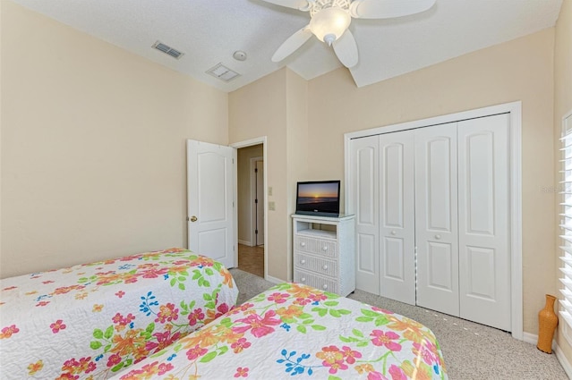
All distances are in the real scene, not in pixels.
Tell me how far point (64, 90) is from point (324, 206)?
114 inches

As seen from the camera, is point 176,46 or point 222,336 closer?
point 222,336

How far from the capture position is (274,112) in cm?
310

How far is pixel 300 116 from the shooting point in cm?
321

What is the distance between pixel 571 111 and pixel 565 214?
0.67 meters

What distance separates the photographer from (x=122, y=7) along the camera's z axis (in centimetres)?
204

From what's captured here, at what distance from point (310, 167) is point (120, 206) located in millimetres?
2350

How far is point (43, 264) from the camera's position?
81.9 inches

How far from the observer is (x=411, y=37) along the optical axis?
2168mm

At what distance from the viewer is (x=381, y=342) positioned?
926mm

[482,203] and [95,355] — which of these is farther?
[482,203]

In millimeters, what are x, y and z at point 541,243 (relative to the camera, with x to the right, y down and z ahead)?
(2071, 436, 1864)

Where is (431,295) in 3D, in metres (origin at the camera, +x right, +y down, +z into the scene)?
(1.50, 1.08, 2.36)

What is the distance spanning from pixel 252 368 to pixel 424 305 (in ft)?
7.58

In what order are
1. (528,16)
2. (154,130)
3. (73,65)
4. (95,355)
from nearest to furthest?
1. (95,355)
2. (528,16)
3. (73,65)
4. (154,130)

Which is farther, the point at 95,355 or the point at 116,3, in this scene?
the point at 116,3

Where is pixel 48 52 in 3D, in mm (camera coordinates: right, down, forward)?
(-2192, -1275, 2126)

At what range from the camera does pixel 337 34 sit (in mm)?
1453

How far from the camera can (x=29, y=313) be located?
1.20m

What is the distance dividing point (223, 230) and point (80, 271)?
1.80 meters

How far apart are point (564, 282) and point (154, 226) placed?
3.61 meters

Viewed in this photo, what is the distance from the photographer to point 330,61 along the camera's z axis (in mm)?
2853

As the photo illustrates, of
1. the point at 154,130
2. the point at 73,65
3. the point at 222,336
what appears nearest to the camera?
the point at 222,336
